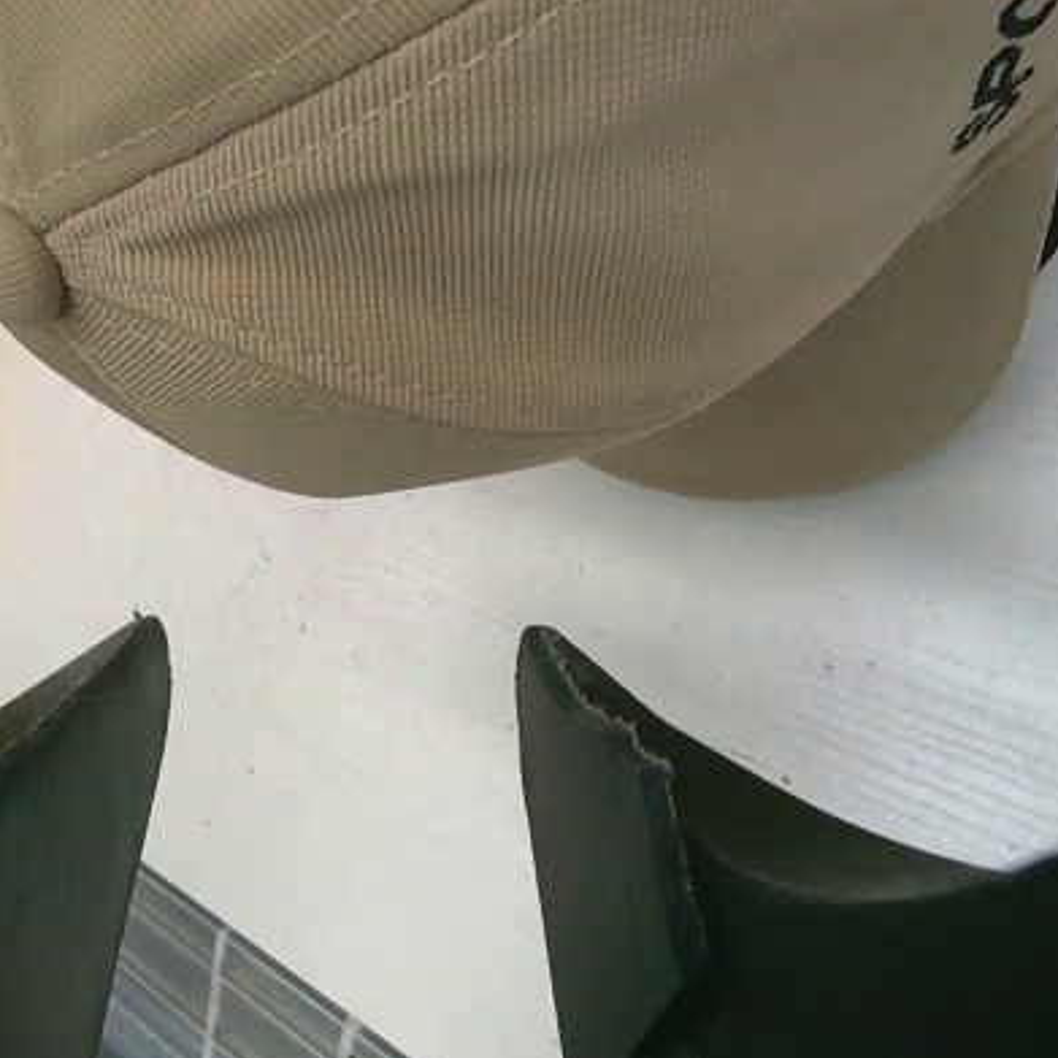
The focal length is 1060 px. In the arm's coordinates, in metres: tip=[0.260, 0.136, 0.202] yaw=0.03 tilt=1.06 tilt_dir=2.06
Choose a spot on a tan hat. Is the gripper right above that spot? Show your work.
Tan hat: at (388, 177)
Going straight down, the gripper lands at: (778, 597)
Gap right in the image ≈ 0.033 m, ignoring height (the point only appears left of the landing spot because of the viewpoint)
Gap up in the image ≈ 0.051 m
Image right, in the arm's axes = (cos(yaw), sin(yaw)) = (cos(0.03), sin(0.03)) = (1.000, 0.030)
Image up, in the arm's axes = (-sin(yaw), cos(yaw)) = (-0.030, 1.000)
Move = gap right × image right + gap up × image up = 0.033 × (1.000, 0.030) + 0.051 × (-0.030, 1.000) = (0.031, 0.052) m
Goal = tip + move = (0.260, 0.136) + (0.031, 0.052) = (0.291, 0.188) m
Length of the move = √(0.031² + 0.052²) = 0.061 m
Lined up (within 0.02 m)? 0.061 ≥ 0.02, so no
